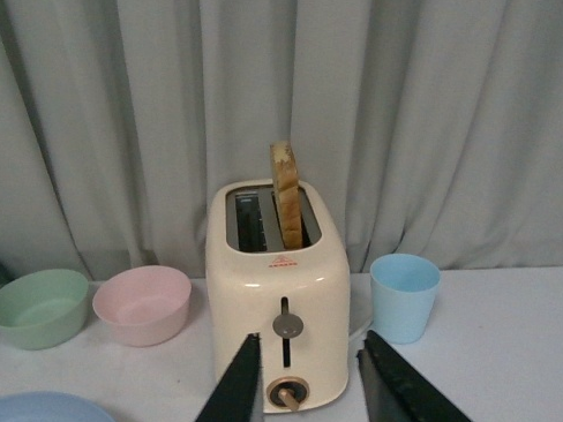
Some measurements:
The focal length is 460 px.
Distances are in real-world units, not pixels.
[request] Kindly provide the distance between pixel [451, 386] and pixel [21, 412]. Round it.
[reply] The estimated distance from pixel [21, 412] to pixel [451, 386] is 43 cm.
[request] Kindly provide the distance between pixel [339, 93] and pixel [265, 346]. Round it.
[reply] The estimated distance from pixel [265, 346] to pixel [339, 93] is 27 cm.
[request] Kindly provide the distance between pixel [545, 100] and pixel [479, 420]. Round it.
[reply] The estimated distance from pixel [479, 420] to pixel [545, 100] is 34 cm.
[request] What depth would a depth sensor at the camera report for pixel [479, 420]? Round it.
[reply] Along the camera's viewing axis, pixel [479, 420] is 43 cm out.
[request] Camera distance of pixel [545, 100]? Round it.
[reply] From where the picture was taken, pixel [545, 100] is about 52 cm away.
